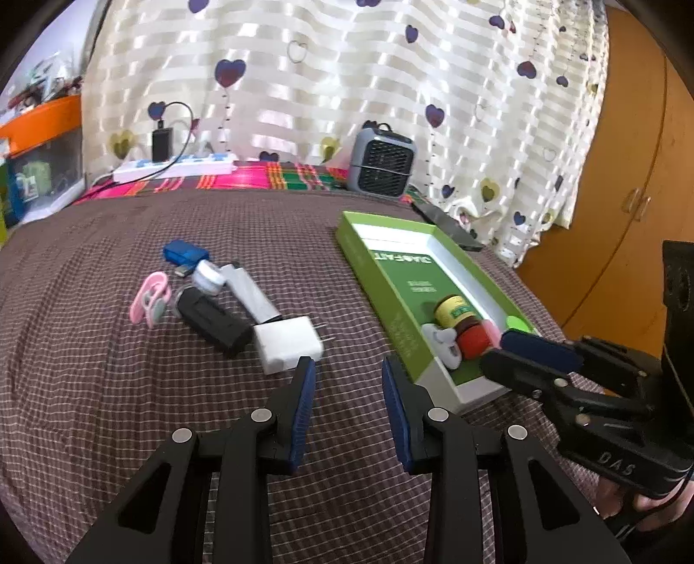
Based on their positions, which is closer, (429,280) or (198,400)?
(198,400)

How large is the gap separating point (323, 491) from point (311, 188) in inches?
17.22

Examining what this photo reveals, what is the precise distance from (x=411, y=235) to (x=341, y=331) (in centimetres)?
20.2

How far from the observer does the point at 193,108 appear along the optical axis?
38.2 cm

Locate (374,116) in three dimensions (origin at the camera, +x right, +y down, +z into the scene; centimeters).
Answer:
(6.4, -40.0, 50.1)

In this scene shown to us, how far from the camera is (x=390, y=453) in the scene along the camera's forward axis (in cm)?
14.2

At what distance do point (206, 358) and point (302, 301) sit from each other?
0.095 meters

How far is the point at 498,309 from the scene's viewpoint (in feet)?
0.867

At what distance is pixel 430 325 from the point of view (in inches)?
8.18

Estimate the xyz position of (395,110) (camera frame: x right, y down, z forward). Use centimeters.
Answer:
(11.4, -42.9, 50.7)

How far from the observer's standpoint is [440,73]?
453 mm

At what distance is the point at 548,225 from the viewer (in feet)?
2.451

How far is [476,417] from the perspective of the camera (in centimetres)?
17.2

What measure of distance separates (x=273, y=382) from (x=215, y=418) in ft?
0.152

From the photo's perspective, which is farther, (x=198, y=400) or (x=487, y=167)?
(x=487, y=167)

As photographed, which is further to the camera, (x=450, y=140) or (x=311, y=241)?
(x=450, y=140)

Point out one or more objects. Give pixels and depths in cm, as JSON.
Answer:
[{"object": "checked cloth", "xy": [129, 390], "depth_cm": 12.2}, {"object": "black adapter", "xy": [213, 321], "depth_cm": 16.5}, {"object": "small white round case", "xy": [208, 277], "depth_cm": 18.8}, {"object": "pink clip", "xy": [149, 299], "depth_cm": 16.6}, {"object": "white wall charger", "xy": [288, 344], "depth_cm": 16.7}, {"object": "blue USB stick", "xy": [184, 254], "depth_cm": 21.3}]

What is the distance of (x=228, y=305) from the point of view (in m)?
0.201
